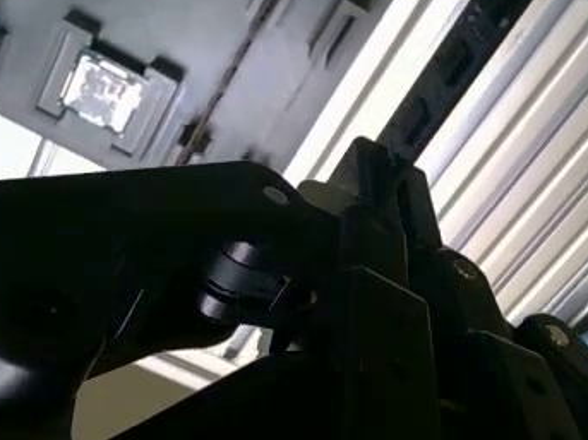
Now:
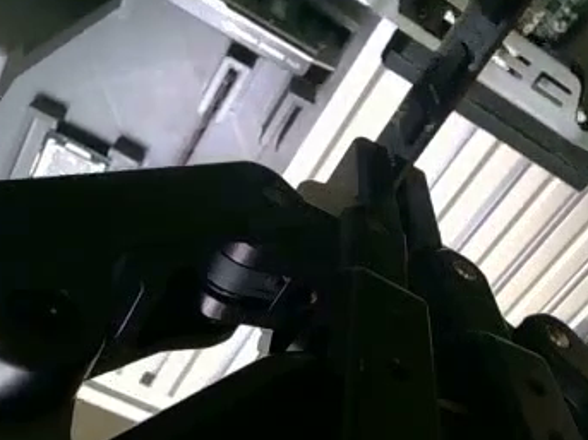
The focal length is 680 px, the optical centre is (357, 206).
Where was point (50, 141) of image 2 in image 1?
[84, 58]
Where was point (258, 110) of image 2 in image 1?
[307, 23]
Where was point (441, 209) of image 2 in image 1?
[495, 139]
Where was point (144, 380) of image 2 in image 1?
hidden
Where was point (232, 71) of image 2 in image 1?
out of view
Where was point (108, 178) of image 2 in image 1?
on the gripper
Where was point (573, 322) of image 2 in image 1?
out of view
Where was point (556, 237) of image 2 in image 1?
out of view
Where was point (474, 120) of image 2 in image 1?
out of view
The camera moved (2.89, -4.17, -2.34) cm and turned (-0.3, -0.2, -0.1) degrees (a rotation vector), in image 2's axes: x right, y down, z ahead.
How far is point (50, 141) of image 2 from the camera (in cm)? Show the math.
In image 1: (84, 58)
Lens distortion: small
Without the rotation = (84, 58) rotated by (0.3, 0.2, 0.1) degrees = (87, 54)
Disparity in y = 54 - 141 = -87 px
Pixels from centre = 54 - 206 = -152 px
Depth = (focal length · move down - pixels from centre · move ahead) / disparity = (680 · (-4.17) - (-152) · (-2.34)) / (-87) = (-2835.6 - 355.68) / (-87) = -3191.28 / (-87) = 36.7 cm
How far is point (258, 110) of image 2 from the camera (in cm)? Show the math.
In image 1: (307, 23)
Lens distortion: small
Without the rotation = (307, 23) rotated by (0.3, 0.2, 0.1) degrees = (310, 19)
Disparity in y = 19 - 110 = -91 px
Pixels from centre = 19 - 206 = -187 px
Depth = (focal length · move down - pixels from centre · move ahead) / disparity = (680 · (-4.17) - (-187) · (-2.34)) / (-91) = (-2835.6 - 437.58) / (-91) = -3273.18 / (-91) = 36.0 cm
